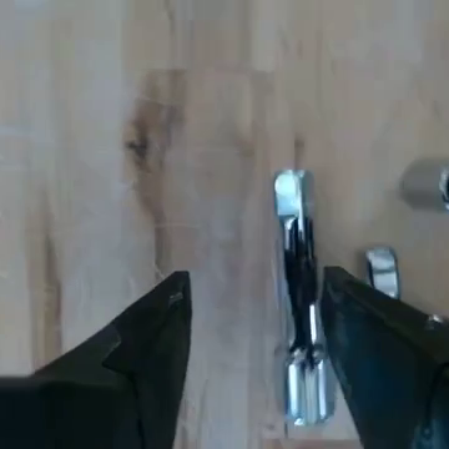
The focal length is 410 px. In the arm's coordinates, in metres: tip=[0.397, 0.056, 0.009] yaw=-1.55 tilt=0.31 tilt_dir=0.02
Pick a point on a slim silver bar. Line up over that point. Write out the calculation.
Slim silver bar: at (296, 286)
Spot straight below the gripper: (247, 282)
Gap right in the image ≈ 0.015 m
Gap up in the image ≈ 0.000 m
Image right, in the arm's axes = (cos(yaw), sin(yaw)) = (cos(-1.55), sin(-1.55)) = (0.021, -1.000)
Image up, in the arm's axes = (-sin(yaw), cos(yaw)) = (1.000, 0.021)
Move = gap right × image right + gap up × image up = 0.015 × (0.021, -1.000) + 0.000 × (1.000, 0.021) = (0.000, -0.015) m
Target = tip + move = (0.397, 0.056) + (0.000, -0.015) = (0.397, 0.041) m
Length of the move = √(0.000² + (-0.015)²) = 0.015 m
Lined up to begin with (within 0.02 m)? 0.015 < 0.02, so yes
